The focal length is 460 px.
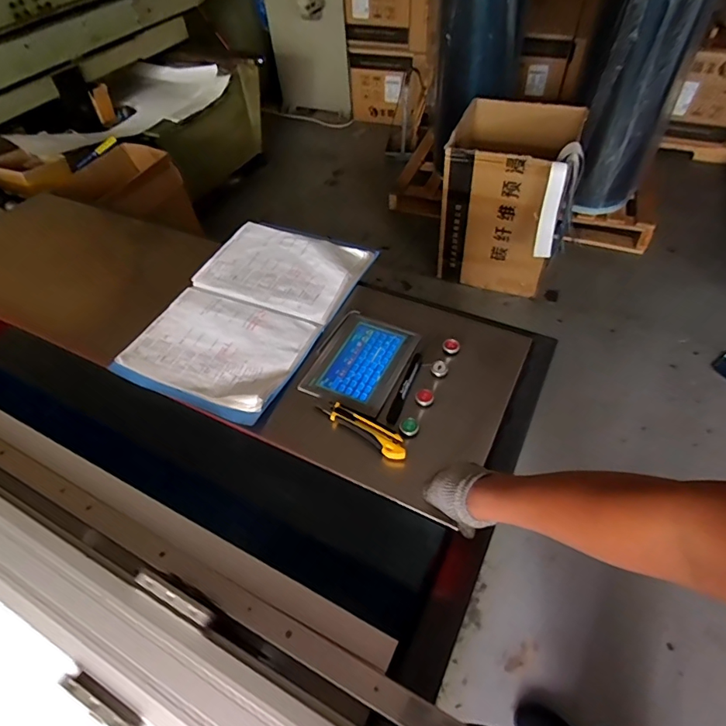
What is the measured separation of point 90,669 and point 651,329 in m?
1.909

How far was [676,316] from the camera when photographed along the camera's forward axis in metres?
1.744

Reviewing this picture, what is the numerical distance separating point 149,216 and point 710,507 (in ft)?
6.673

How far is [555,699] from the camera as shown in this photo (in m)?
1.089

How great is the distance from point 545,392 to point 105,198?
70.44 inches

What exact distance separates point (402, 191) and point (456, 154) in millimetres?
688

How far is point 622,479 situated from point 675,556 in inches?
2.83

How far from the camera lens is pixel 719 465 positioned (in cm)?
136.5

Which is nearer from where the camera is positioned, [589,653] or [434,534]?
[434,534]

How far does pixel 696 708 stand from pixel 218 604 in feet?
3.989

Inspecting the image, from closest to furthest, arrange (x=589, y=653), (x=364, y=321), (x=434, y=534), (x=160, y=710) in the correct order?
(x=160, y=710)
(x=434, y=534)
(x=364, y=321)
(x=589, y=653)

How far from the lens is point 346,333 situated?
0.834m

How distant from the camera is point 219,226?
2.394m

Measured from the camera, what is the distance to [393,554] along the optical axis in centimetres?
59.0

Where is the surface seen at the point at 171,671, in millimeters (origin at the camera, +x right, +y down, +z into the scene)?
(-182, 293, 436)

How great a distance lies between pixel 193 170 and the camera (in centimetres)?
226.8

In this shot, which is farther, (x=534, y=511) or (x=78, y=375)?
(x=78, y=375)

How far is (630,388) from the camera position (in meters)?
1.560

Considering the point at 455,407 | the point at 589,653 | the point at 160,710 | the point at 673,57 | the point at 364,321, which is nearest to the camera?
the point at 160,710

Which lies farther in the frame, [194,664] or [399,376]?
[399,376]

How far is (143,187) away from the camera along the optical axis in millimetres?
1816

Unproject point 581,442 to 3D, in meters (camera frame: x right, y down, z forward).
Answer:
(0.690, 0.251, 1.448)

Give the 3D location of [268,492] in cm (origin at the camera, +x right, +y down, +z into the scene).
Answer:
(-13.0, 18.0, 63.4)
